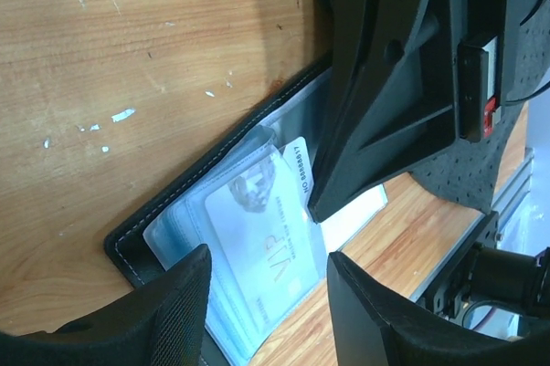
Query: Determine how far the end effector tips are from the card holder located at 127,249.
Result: I estimate 5 centimetres.
